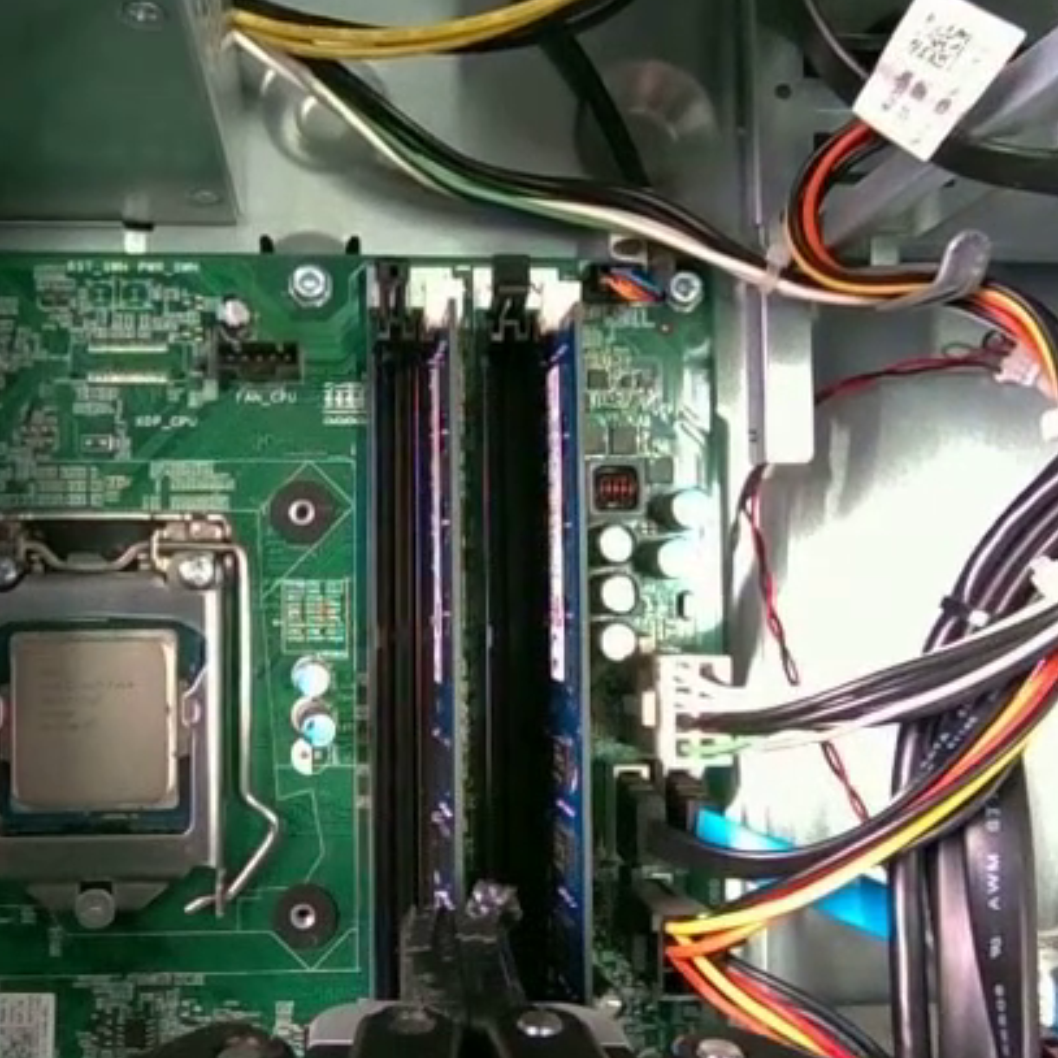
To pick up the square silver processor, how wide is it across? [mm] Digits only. 30
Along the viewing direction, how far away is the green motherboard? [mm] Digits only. 194
